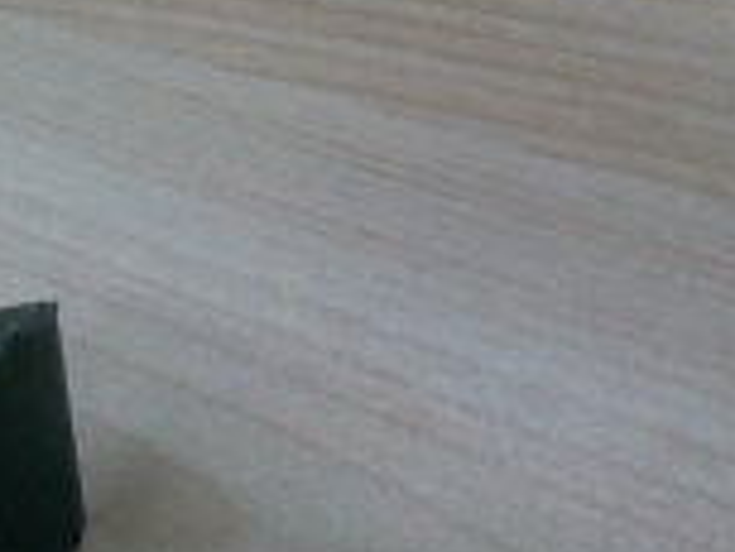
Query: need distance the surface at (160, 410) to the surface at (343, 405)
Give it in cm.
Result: 1.8
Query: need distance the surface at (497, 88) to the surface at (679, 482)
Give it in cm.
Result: 4.9
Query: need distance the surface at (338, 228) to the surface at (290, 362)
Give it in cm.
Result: 1.6
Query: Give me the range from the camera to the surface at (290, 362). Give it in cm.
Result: 10.6
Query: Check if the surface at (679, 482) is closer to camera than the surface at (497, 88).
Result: yes
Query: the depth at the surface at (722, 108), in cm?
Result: 11.4
